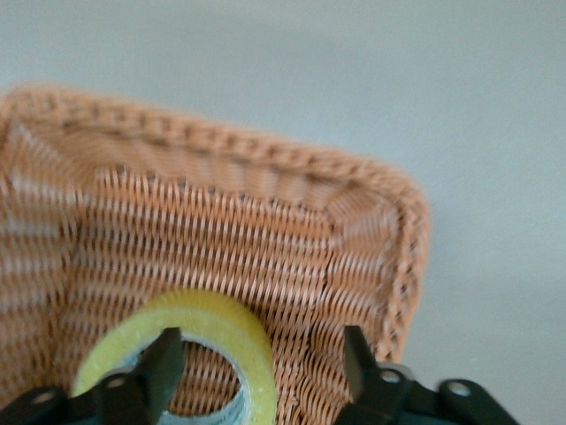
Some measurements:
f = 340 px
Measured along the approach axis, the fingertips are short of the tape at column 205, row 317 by 2.0 centimeters.
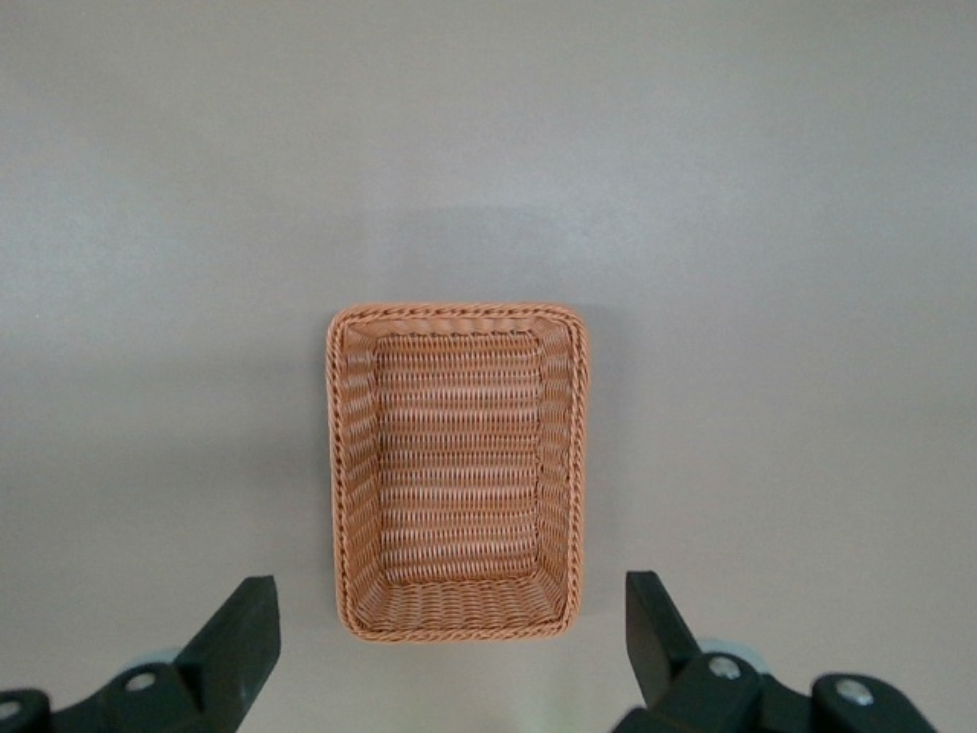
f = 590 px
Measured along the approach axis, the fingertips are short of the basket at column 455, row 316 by 39.1 centimeters.
